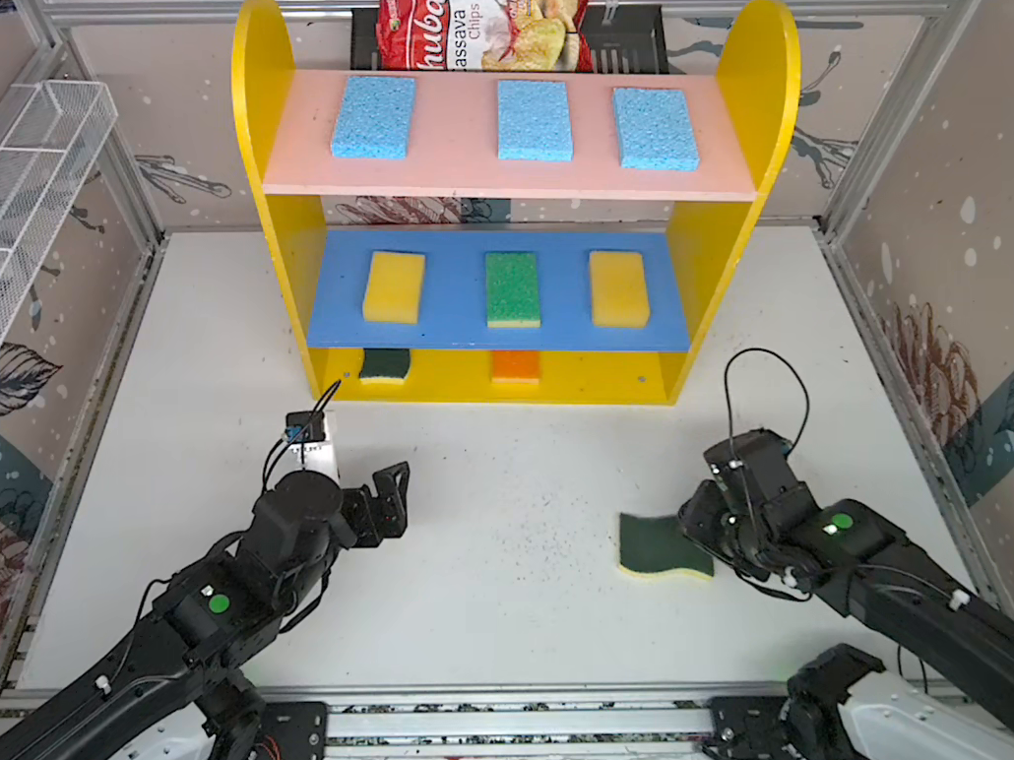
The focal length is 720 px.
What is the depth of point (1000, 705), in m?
0.477
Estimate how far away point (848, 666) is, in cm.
66.3
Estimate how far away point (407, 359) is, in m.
1.030
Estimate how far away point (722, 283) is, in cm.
81.2
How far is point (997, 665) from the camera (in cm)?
47.6
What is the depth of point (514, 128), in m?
0.742
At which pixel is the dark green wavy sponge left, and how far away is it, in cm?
(377, 361), 102.7 cm
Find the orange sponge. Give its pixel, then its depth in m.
(509, 366), 1.025 m
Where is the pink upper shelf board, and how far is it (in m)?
(454, 152), 0.740 m
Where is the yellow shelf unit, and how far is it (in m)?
(457, 237), 1.271 m
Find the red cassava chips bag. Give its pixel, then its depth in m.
(426, 21), 0.881 m
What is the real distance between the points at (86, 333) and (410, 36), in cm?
70.7
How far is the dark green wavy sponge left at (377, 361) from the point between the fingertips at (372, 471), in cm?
24.2
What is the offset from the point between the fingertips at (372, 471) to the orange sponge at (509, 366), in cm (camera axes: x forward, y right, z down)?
21.8, 17.1, -9.4
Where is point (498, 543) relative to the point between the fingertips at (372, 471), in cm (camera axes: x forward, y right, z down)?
7.6, 14.7, 10.9
